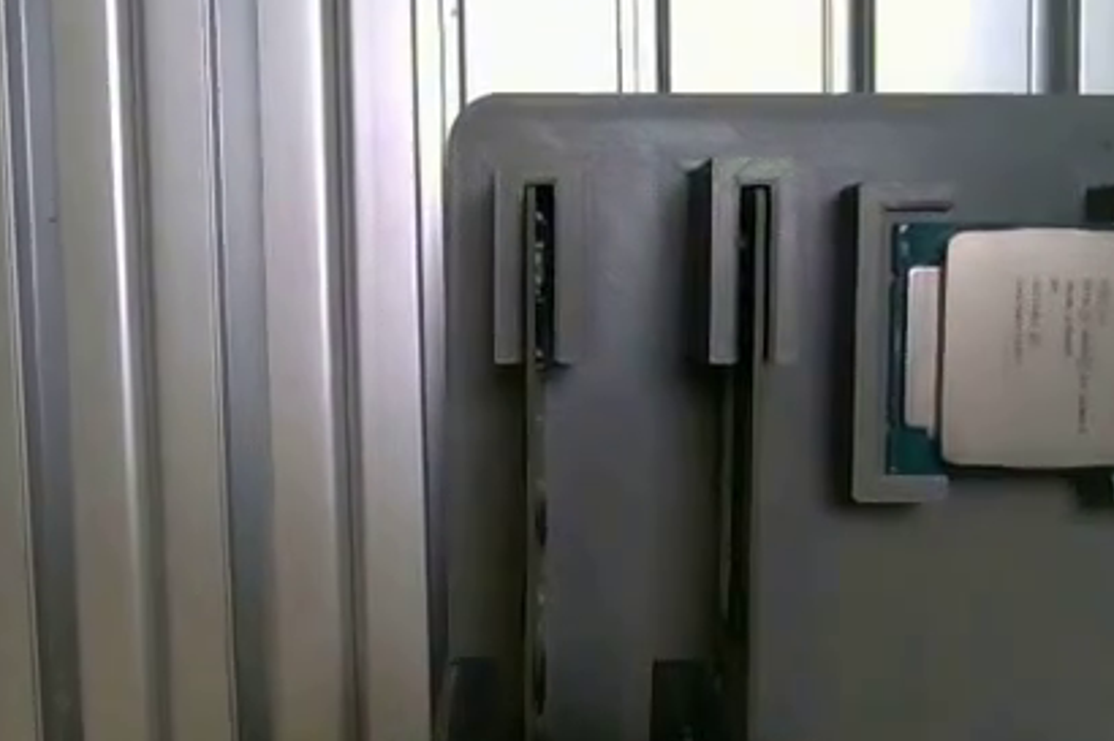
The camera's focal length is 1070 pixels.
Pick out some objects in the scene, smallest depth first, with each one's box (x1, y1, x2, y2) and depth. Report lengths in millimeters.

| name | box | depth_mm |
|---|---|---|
| black plastic part | [687, 157, 796, 366] | 178 |
| black plastic part | [492, 171, 587, 366] | 181 |

